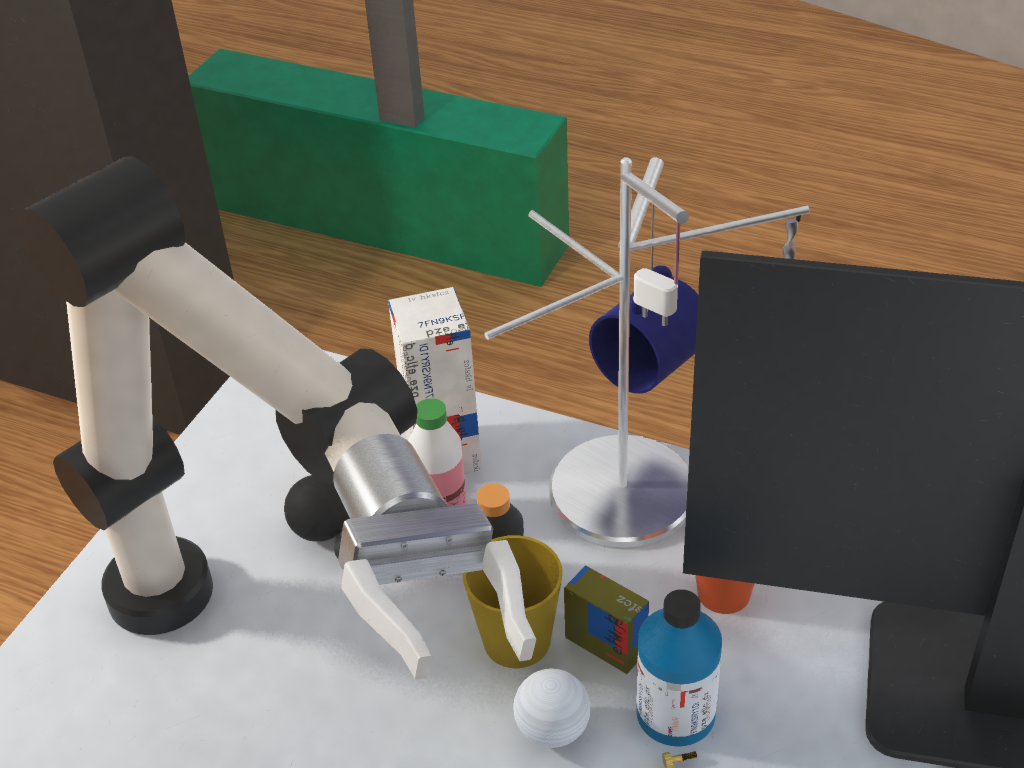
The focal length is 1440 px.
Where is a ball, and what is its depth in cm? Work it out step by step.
Pixel: (551, 708)
Edge pixels: (551, 669), (551, 747)
Apparent size = 747 - 669 = 78 px
Real size ≈ 6.5 cm
Distance = focal length * real size / apparent size = 1440 * 6.5 / 78 = 120.0 cm
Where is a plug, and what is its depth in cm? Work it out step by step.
Pixel: (655, 293)
Edge pixels: (634, 287), (676, 306)
Apparent size = sqrt((676 - 634)^2 + (306 - 287)^2) = 46 px
Real size ≈ 3.7 cm
Distance = focal length * real size / apparent size = 1440 * 3.7 / 46 = 115.8 cm
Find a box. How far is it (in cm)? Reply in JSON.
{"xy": [439, 361], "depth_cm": 138.8}
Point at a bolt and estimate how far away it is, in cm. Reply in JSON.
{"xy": [676, 758], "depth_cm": 122.7}
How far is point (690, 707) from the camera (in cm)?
120.9
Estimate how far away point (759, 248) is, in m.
3.303
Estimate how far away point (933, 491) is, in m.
1.120
